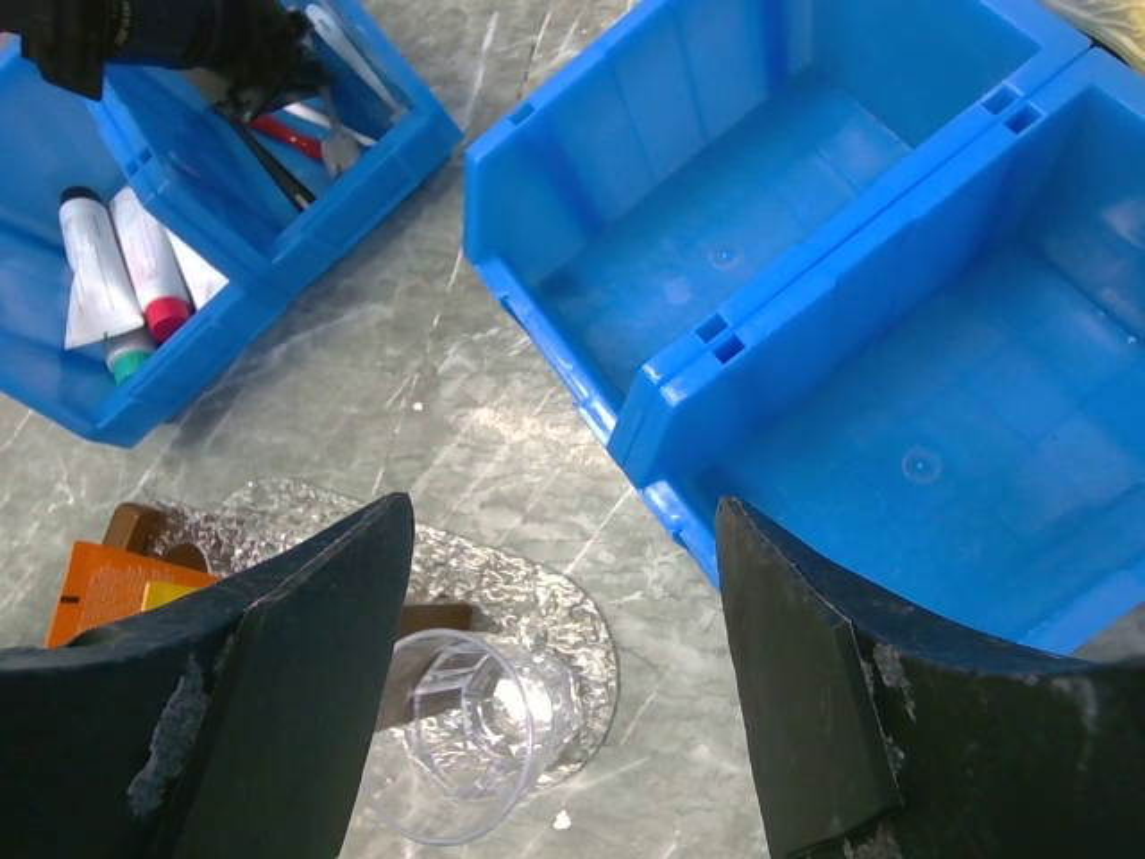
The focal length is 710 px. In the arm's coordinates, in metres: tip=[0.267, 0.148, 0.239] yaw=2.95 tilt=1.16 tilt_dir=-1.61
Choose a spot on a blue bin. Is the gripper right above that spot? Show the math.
Blue bin: pixel (705, 153)
Going straight down, the gripper lands at: (720, 572)
Gap right in the image ~ 0.004 m
Gap up in the image ~ 0.239 m
Image right, in the arm's axes = (cos(yaw), sin(yaw)) = (cos(2.95), sin(2.95)) = (-0.982, 0.190)
Image up, in the arm's axes = (-sin(yaw), cos(yaw)) = (-0.190, -0.982)
Move = gap right * image right + gap up * image up = 0.004 * (-0.982, 0.190) + 0.239 * (-0.190, -0.982) = (-0.049, -0.234) m
New position = tip + move = (0.267, 0.148) + (-0.049, -0.234) = (0.218, -0.086) m
Distance to move = sqrt((-0.049)**2 + (-0.234)**2) = 0.239 m
Lined up (within 0.02 m)? 0.239 >= 0.02, so no
